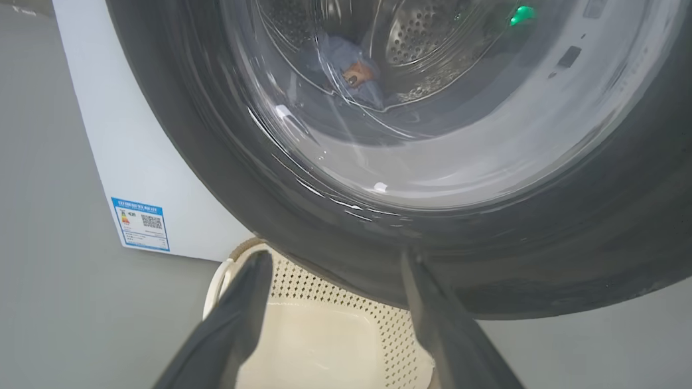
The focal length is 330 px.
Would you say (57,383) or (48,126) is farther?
(48,126)

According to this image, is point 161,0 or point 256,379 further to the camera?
point 256,379

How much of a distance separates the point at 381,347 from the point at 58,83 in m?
0.869

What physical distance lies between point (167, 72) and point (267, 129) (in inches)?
3.81

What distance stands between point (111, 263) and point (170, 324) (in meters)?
0.142

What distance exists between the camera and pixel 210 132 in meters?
0.308

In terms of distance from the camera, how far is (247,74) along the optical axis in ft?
0.998

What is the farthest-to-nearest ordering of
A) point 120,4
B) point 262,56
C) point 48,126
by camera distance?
point 48,126
point 262,56
point 120,4

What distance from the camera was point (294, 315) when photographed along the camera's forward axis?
51.3cm

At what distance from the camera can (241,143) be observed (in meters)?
0.317

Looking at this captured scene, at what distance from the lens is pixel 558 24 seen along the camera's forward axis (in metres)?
0.303

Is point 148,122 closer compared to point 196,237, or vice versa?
point 148,122

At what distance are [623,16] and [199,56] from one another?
0.390 metres

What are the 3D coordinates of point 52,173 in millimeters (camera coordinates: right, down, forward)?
(-530, -38, 562)

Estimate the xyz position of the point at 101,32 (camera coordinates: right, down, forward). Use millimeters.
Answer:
(-215, -143, 276)

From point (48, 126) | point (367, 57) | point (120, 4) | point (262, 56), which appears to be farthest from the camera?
point (48, 126)

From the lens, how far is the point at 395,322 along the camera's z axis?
496mm

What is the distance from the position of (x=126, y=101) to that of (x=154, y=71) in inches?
2.91

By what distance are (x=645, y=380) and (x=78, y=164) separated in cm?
116.3

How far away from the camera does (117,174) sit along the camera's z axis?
0.385 m

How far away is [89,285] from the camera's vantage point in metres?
0.449

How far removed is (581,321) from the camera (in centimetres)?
66.6

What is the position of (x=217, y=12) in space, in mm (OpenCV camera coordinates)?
(-107, -152, 267)
